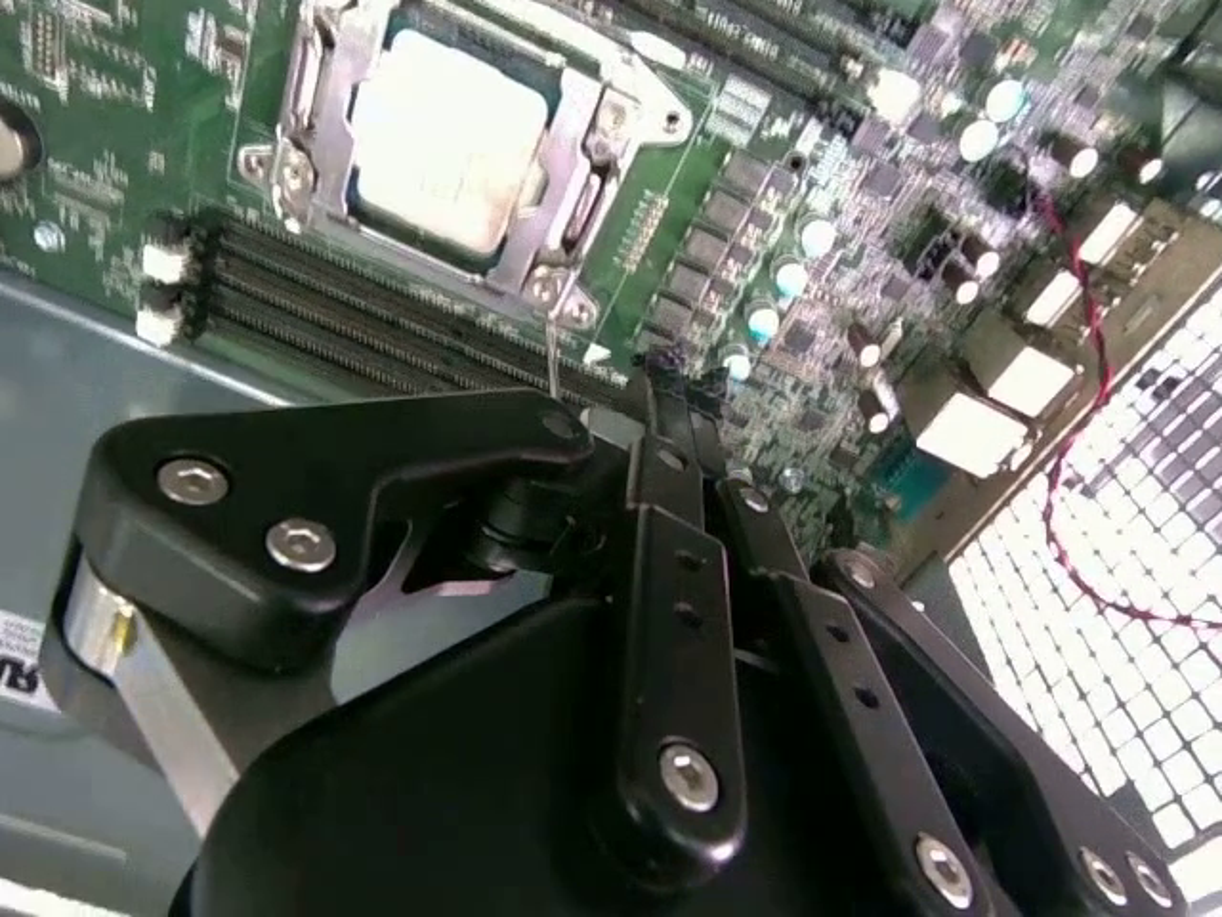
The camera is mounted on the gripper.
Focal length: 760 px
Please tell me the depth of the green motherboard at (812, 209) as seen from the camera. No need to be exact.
Estimated at 0.19 m.
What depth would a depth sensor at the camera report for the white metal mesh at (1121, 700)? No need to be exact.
About 0.14 m.
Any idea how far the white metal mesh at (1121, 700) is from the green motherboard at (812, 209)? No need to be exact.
roughly 0.13 m
